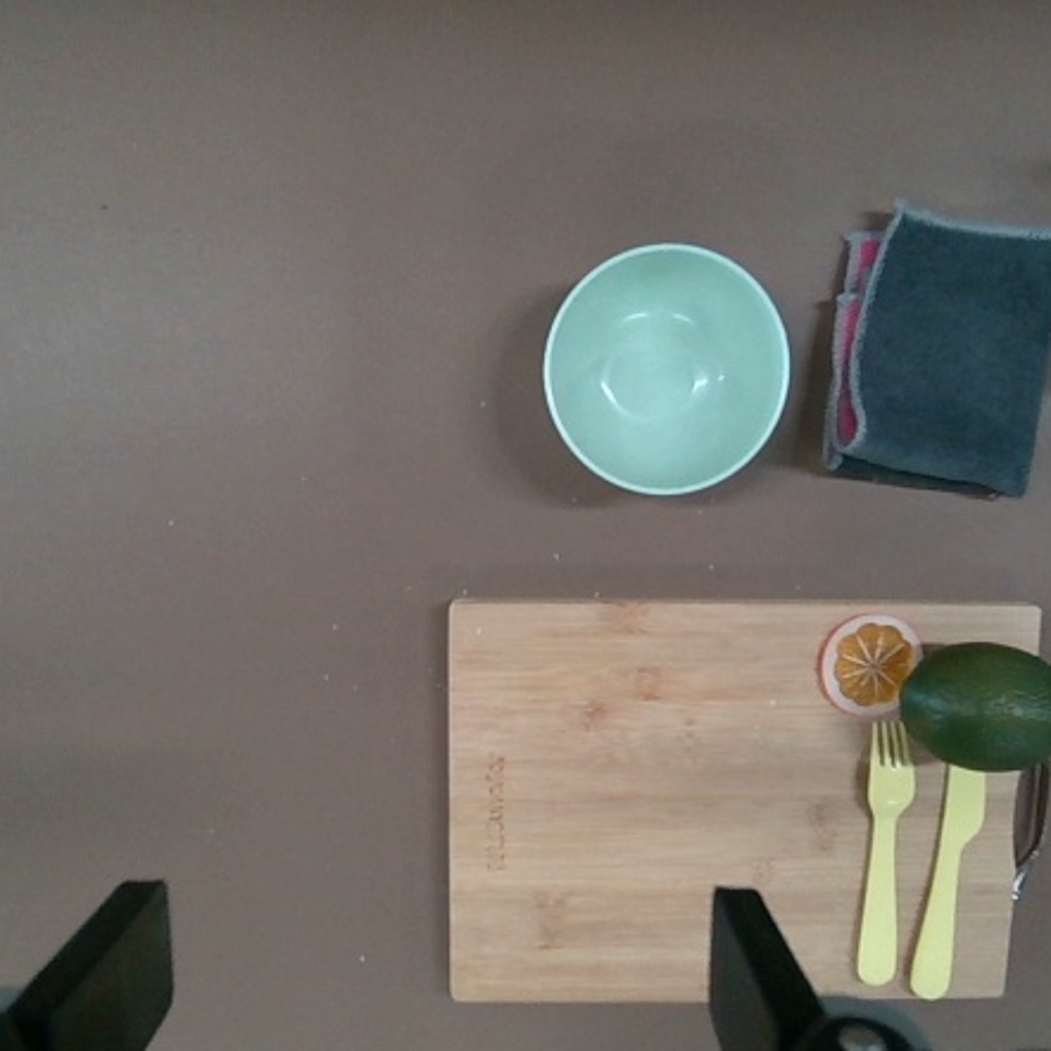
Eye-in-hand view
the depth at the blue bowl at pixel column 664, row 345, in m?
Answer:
0.482 metres
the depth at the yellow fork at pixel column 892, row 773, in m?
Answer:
0.510 metres
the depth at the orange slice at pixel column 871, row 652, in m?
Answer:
0.504 metres
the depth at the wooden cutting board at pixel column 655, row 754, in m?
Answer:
0.516 metres
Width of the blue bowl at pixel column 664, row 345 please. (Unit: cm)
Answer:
11.9 centimetres
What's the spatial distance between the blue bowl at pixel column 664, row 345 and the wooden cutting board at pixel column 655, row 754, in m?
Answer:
0.223 metres
